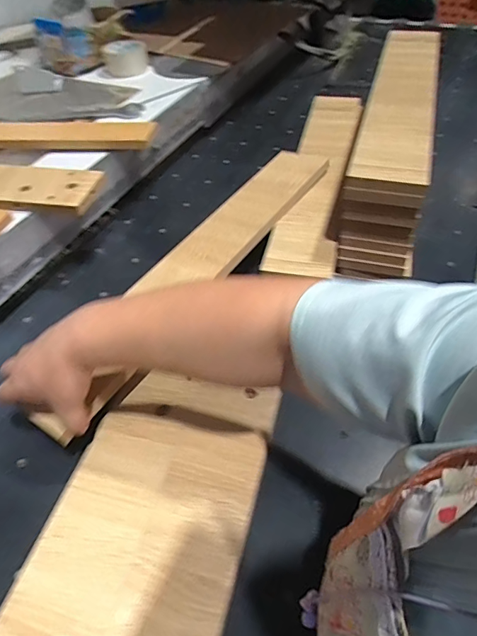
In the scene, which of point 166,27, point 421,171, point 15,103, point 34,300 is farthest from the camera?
point 166,27

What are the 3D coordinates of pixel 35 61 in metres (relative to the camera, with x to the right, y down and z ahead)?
(-0.476, -0.601, 1.038)

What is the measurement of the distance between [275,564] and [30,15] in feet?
3.818

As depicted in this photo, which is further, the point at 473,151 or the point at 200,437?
the point at 473,151

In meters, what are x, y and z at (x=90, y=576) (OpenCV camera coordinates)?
(-0.127, 0.222, 0.382)

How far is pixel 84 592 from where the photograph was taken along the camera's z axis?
14.74 inches

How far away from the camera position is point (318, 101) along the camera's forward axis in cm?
98.2

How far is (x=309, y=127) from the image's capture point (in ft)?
2.763

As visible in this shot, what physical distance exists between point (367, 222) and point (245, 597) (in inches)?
17.15

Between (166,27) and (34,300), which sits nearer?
(34,300)

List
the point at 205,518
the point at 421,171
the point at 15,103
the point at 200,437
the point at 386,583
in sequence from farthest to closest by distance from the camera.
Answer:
the point at 15,103, the point at 421,171, the point at 200,437, the point at 205,518, the point at 386,583

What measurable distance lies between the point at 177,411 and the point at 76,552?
0.528 ft

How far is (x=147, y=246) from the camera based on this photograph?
2.376 ft

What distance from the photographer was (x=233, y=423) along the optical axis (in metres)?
0.477

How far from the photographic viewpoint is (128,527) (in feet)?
1.336

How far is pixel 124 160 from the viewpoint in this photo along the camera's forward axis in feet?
2.420

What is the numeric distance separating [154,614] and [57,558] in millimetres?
101

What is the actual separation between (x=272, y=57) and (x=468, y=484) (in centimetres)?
131.0

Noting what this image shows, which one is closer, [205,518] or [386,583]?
[386,583]

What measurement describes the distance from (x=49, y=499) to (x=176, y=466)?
0.132 meters

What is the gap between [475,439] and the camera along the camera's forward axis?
0.210m

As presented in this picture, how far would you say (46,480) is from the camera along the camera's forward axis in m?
0.461

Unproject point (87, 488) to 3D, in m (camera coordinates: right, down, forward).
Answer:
(-0.148, 0.167, 0.434)
